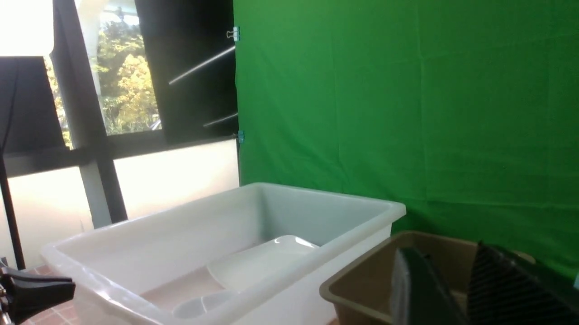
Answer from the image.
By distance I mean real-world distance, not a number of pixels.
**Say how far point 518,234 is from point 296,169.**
About 0.470 metres.

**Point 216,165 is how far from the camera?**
About 1.508 metres.

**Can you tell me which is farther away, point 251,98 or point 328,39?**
Point 251,98.

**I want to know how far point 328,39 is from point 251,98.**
About 0.269 metres.

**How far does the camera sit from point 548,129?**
About 0.591 metres.

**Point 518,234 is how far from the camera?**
About 0.648 metres.

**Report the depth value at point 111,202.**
About 1.129 metres.

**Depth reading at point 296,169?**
About 0.945 metres.

